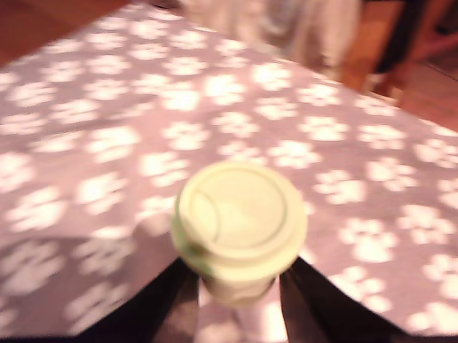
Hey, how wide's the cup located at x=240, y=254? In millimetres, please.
33 mm.
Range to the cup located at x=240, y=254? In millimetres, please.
91 mm.
